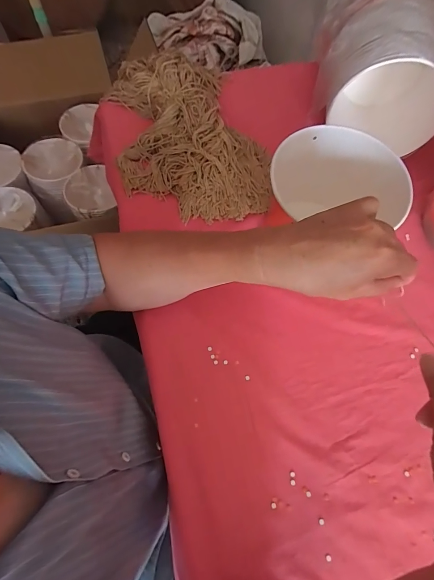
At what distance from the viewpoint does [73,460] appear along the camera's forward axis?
29.2cm

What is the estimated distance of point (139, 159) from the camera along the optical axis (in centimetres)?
54.4

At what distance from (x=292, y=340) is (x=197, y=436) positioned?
0.555 feet

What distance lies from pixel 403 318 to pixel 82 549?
450 millimetres

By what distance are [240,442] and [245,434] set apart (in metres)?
0.010

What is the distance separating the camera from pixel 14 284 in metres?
0.287

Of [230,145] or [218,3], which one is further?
[218,3]

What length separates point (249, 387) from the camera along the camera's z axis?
41.3 centimetres

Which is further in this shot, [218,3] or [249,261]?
[218,3]

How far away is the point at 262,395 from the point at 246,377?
2.9 centimetres

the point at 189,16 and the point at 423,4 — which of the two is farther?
the point at 189,16

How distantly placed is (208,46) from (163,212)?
77.7cm

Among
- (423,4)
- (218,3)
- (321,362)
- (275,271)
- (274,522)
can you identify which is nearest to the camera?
(275,271)

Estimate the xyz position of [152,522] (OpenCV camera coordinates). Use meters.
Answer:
(-0.075, 0.269, 0.380)

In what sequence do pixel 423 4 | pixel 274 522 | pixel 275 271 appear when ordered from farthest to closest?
1. pixel 423 4
2. pixel 274 522
3. pixel 275 271

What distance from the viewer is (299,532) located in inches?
13.90

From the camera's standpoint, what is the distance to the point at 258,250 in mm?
304

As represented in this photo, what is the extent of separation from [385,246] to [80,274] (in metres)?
0.301

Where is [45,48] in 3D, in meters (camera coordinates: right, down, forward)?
(-0.529, -0.746, 1.013)

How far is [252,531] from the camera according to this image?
0.356 meters

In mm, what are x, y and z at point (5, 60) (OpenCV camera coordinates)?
(-654, -707, 1013)

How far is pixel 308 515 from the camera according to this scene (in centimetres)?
35.9

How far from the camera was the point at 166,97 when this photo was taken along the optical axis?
53.5 centimetres
